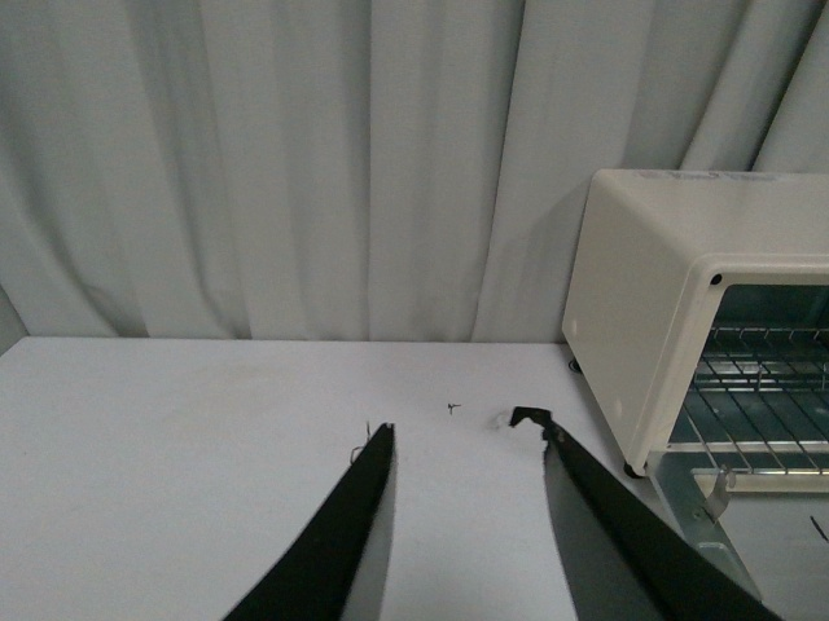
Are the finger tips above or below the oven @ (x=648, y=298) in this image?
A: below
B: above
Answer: A: below
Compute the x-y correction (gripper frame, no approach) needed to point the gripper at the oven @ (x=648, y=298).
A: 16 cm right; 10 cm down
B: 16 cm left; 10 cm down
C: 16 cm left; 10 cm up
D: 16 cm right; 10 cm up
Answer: A: 16 cm right; 10 cm down
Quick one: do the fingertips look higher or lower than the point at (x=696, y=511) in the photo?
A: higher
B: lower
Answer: A: higher
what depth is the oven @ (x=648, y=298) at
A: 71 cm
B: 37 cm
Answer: B: 37 cm
